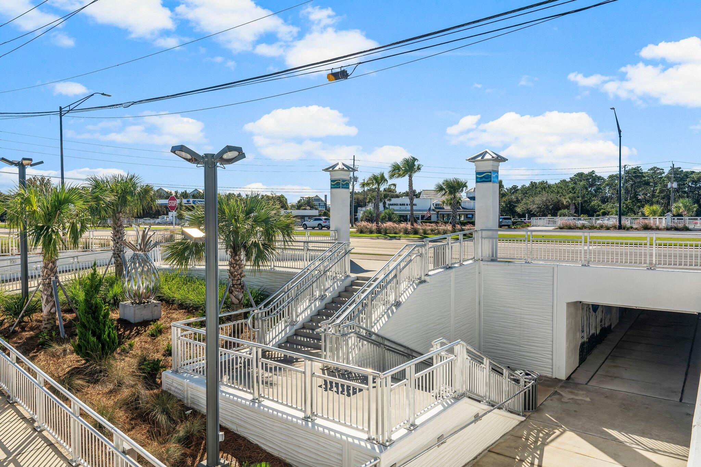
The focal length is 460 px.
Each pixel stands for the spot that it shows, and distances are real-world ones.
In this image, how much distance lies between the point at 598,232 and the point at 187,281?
1227 centimetres

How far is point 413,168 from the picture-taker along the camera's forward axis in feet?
148

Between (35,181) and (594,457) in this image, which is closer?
(594,457)

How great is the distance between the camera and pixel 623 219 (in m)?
40.4

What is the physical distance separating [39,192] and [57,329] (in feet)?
11.7

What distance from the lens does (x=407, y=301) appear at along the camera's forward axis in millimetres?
11242

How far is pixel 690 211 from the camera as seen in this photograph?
193ft

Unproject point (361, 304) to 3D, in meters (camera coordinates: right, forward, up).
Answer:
(0.25, 9.98, -1.54)

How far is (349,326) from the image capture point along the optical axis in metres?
9.16

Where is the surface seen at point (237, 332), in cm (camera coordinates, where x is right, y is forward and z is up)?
(-269, 1100, -236)

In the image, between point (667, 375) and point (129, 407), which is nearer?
point (129, 407)

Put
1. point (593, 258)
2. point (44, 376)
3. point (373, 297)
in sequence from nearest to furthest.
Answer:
point (44, 376), point (373, 297), point (593, 258)

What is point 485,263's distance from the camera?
14445 mm

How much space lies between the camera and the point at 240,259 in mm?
11789

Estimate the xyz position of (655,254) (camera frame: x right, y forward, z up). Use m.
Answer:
(7.95, 12.03, -0.54)

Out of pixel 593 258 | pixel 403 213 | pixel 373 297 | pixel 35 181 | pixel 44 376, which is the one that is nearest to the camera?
pixel 44 376

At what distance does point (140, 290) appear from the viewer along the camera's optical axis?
1236cm

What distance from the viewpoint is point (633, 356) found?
15820 mm

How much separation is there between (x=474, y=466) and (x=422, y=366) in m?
2.92

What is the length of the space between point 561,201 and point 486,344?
61.8m

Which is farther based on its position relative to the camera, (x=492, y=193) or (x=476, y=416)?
(x=492, y=193)

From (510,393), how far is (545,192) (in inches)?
3010

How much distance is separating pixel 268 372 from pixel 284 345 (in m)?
3.58
